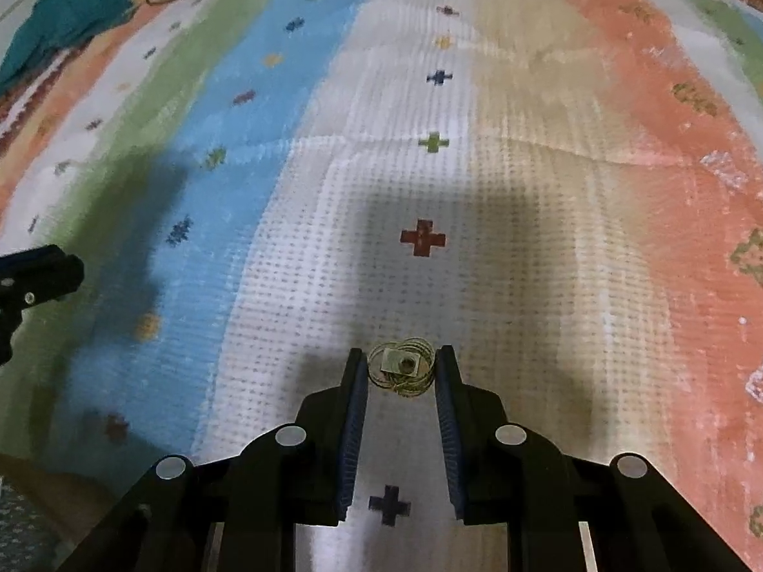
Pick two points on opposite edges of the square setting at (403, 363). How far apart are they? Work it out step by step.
Physical size ~ 1.2 cm
Edges: (381, 360), (419, 365)
Size in pixels = sqrt((419 - 381)**2 + (365 - 360)**2) = 38 px
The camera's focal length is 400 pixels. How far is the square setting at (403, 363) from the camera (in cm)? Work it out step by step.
Distance = focal length * physical size / size in pixels = 400 * 1.2 / 38 = 12.6 cm
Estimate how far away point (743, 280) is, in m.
0.153
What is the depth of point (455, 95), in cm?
22.5
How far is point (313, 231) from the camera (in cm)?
18.8
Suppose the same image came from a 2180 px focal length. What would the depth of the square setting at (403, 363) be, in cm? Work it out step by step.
Distance = focal length * physical size / size in pixels = 2180 * 1.2 / 38 = 68.8 cm
